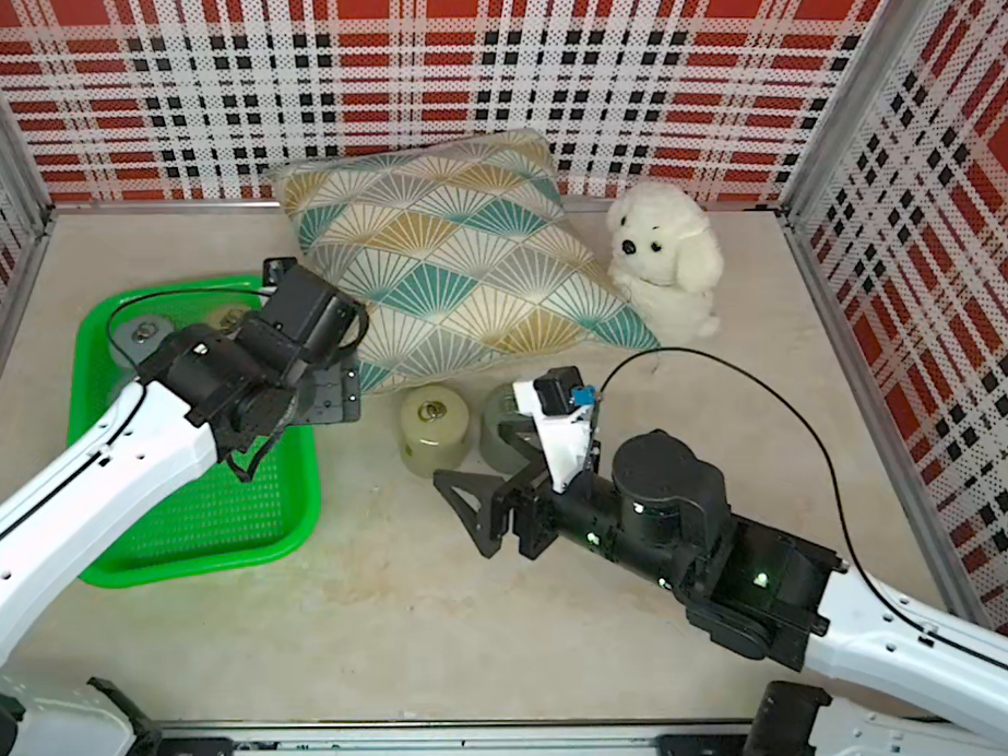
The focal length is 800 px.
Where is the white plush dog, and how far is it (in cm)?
(665, 255), 93.8 cm
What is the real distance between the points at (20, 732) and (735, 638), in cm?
45.1
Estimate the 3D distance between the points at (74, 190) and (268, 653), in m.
0.785
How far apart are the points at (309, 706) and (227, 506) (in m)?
0.235
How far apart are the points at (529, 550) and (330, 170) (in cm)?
60.4
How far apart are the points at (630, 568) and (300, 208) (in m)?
0.645
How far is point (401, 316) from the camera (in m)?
0.924
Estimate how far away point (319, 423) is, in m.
0.698
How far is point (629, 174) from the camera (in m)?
1.263
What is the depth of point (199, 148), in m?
1.219
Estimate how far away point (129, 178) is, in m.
1.262
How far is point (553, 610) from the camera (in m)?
0.854
